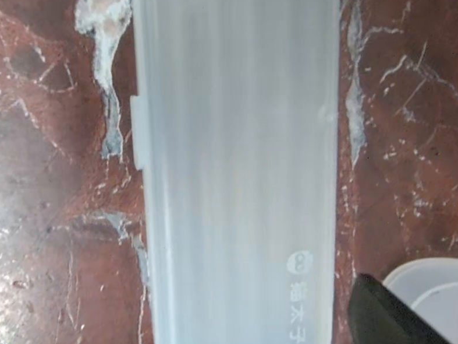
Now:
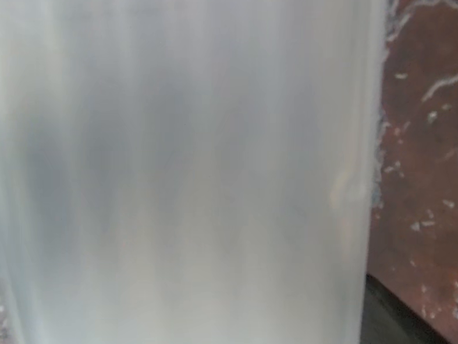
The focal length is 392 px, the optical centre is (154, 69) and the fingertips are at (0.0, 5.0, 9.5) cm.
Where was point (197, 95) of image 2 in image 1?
[249, 74]
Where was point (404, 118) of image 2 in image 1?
[372, 92]
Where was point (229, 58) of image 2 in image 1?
[264, 55]
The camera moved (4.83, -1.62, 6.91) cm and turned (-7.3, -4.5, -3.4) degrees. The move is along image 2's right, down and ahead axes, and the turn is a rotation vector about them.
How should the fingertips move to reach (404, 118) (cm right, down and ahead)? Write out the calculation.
Match in image 1: (372, 92)
Lens distortion: small
With the camera's turn undone = (372, 92) rotated by (7.3, 4.5, 3.4) degrees = (414, 56)
Parallax in y = 56 − 118 = -62 px
Pixels from centre = 56 − 69 = -13 px
Depth = (focal length × move down − pixels from centre × move ahead) ÷ parallax = (392 × (-1.62) − (-13) × 6.91) ÷ (-62) = (-635.04 − (-89.83)) ÷ (-62) = -545.21 ÷ (-62) = 8.8 cm
Right of the camera = (x − centre x) × depth ÷ focal length = (404 − 154) × 8.8 ÷ 392 = 5.6 cm
Down from the camera = (y − centre y) × depth ÷ focal length = (118 − 69) × 8.8 ÷ 392 = 1.1 cm
From the fingertips = (right, down, depth) − fingertips = (5.6, 1.1, 8.8) − (0.0, 5.0, 9.5) = (5.6, -3.9, -0.7) cm
If I closed now, would that point be between the fingertips? no
